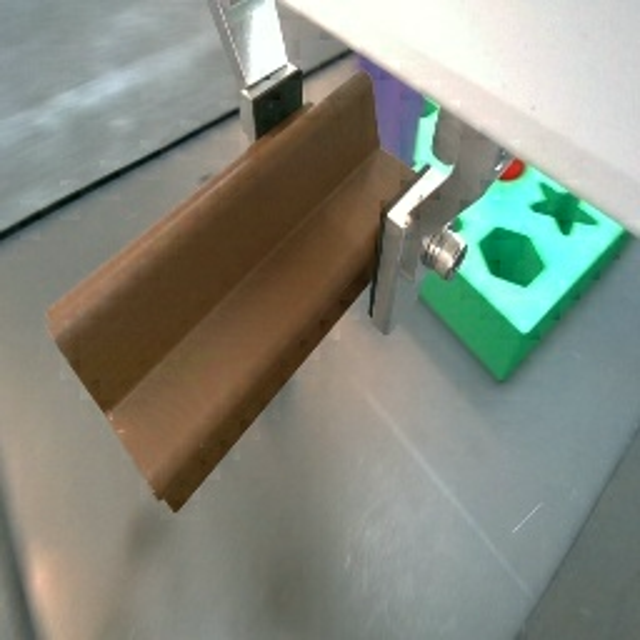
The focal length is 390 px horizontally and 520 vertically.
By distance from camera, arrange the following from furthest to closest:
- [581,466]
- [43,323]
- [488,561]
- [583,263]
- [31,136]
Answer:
[31,136], [43,323], [583,263], [581,466], [488,561]

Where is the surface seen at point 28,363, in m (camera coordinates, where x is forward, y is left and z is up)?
(0.333, 0.245, -0.028)

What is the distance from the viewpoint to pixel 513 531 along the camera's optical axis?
26.0 centimetres

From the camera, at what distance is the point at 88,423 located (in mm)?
305

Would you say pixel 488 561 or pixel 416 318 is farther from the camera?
pixel 416 318

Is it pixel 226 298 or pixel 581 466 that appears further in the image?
pixel 581 466

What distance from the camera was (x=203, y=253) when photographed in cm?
11.1

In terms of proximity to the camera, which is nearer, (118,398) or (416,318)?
(118,398)

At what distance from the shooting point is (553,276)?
0.303 metres

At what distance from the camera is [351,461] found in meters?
0.286

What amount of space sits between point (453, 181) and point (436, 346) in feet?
0.838

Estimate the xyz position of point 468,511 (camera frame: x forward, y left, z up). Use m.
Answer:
(0.267, -0.107, -0.099)

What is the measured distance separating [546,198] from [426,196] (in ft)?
1.038

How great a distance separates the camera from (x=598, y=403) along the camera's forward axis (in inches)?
12.00

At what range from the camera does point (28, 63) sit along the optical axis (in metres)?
0.419

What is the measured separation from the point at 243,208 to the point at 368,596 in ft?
0.683

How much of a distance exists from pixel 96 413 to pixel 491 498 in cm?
30.2

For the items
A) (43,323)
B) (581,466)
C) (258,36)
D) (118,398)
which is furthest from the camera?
(43,323)

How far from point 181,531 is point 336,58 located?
53.6 centimetres

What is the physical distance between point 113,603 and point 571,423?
0.337 m

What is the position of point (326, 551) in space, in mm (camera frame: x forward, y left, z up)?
(257, -9, -115)

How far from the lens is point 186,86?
1.599ft

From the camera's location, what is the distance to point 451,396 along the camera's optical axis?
311 millimetres
